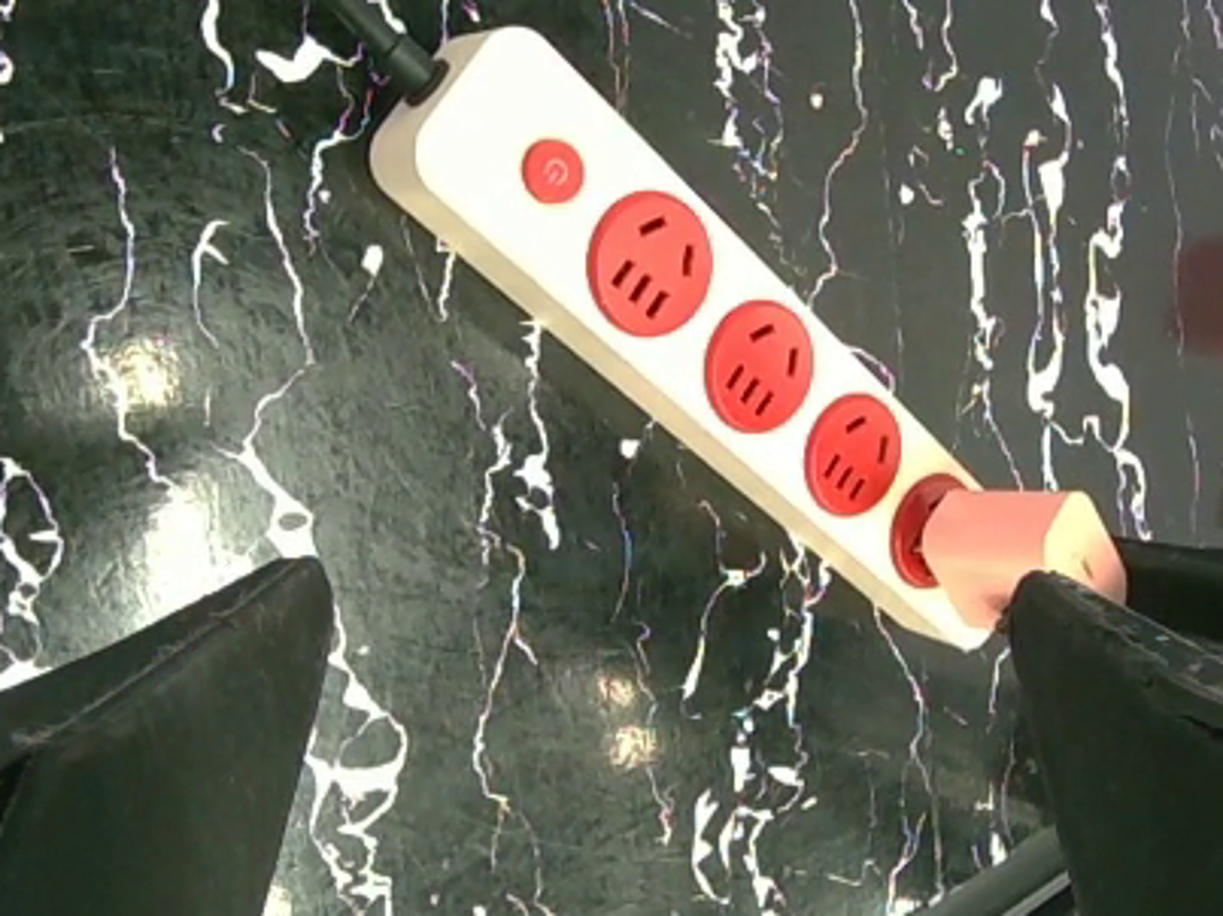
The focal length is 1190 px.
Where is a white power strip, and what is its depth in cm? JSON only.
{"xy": [517, 162], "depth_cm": 27.5}
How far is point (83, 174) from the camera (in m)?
0.248
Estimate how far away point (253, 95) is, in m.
0.267
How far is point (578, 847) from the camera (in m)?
0.337
